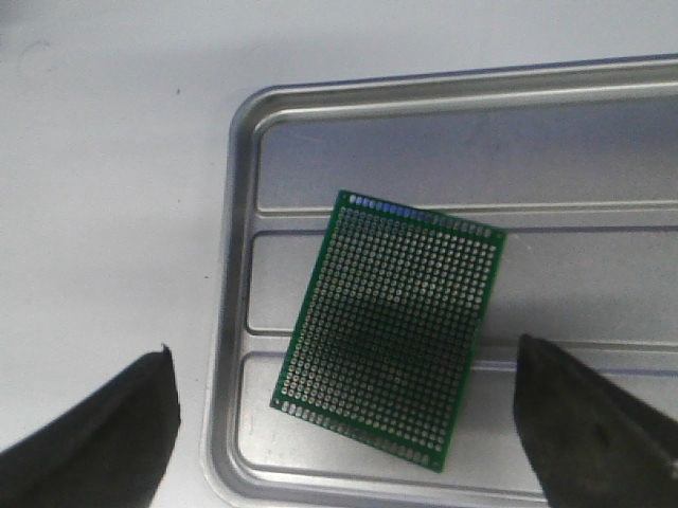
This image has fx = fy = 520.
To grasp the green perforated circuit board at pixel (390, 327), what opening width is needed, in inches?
I'd say 2.4 inches.
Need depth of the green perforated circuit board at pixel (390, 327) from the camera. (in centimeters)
Roughly 17.9 centimeters from the viewpoint.
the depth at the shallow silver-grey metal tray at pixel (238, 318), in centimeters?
Close to 19.1 centimeters.
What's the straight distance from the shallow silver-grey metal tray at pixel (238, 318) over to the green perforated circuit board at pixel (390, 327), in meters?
Around 0.056 meters, point to point.
